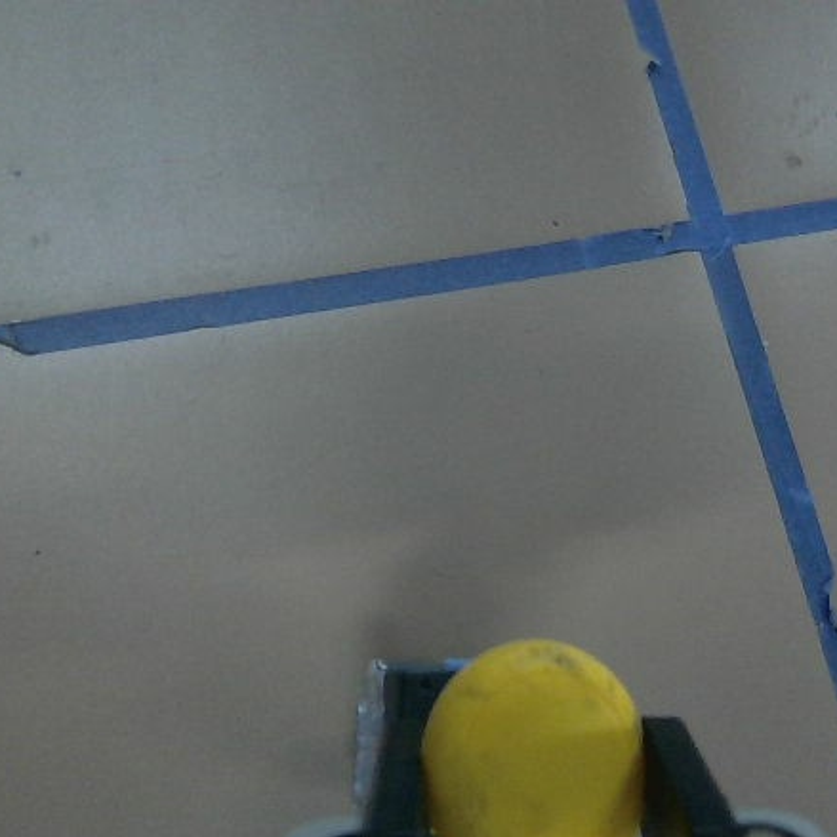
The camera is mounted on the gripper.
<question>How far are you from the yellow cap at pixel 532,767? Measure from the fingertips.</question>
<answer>~2.2 cm</answer>
